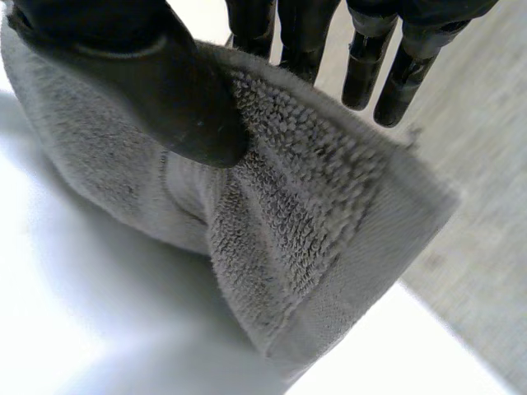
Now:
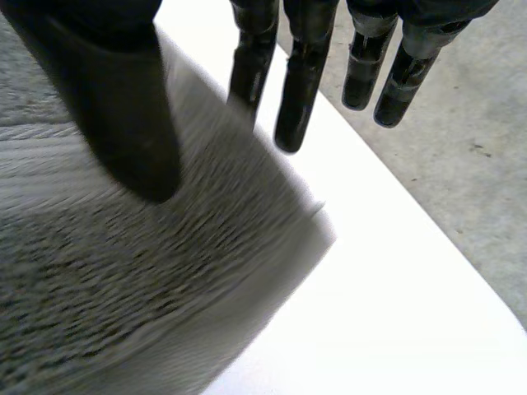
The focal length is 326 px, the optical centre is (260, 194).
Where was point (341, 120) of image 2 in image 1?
[425, 310]
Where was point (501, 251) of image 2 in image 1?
out of view
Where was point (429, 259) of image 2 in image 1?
out of view
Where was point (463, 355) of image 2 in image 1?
out of view
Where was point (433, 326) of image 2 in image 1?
out of view
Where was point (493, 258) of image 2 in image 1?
out of view
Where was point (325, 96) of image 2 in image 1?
[405, 284]
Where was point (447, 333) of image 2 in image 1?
out of view
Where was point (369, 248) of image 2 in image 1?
out of view
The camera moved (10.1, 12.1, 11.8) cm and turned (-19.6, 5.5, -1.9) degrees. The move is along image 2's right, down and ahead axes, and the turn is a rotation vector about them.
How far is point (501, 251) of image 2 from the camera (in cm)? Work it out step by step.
Same point in image 1: out of view, so can't triangulate
Depth ≈ 44.1 cm
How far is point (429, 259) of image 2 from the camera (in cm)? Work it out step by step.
Same point in image 1: out of view, so can't triangulate
Depth ≈ 40.7 cm
